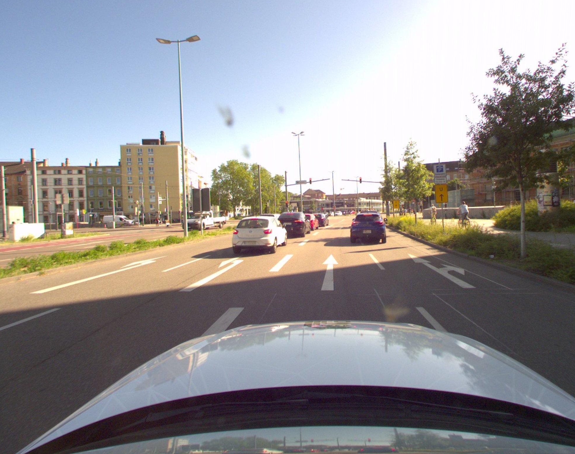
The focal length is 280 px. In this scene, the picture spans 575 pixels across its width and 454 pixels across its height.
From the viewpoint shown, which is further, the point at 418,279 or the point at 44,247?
the point at 44,247

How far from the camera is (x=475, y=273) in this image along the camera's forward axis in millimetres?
6433

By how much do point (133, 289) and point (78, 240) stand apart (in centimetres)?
2025

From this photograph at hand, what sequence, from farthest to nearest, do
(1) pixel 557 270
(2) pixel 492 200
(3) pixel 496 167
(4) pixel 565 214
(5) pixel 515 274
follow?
1. (2) pixel 492 200
2. (4) pixel 565 214
3. (3) pixel 496 167
4. (5) pixel 515 274
5. (1) pixel 557 270

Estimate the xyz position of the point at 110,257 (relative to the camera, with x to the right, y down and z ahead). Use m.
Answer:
(-6.01, 1.01, 10.82)

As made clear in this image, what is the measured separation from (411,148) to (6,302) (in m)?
19.7

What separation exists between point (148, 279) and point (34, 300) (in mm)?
1948

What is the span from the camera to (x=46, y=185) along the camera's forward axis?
8763 cm

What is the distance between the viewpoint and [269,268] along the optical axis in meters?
8.24

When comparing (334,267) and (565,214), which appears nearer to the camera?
(334,267)

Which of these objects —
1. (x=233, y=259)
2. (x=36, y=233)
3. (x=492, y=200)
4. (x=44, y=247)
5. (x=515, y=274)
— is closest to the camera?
(x=515, y=274)

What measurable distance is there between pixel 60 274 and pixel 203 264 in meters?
3.50

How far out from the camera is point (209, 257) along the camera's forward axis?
35.6 ft

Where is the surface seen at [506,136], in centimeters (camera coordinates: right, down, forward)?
(562, -228, 655)

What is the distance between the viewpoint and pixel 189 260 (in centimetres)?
1012

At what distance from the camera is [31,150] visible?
983 inches

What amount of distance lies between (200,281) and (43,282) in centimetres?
376

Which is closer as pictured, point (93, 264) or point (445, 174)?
point (93, 264)

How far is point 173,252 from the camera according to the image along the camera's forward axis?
12.4m

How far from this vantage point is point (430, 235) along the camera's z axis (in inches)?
521

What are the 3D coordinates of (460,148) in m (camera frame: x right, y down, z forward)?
(5.53, -2.47, 8.31)

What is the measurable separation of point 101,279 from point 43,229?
2053 centimetres

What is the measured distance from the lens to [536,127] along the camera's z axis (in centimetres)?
588
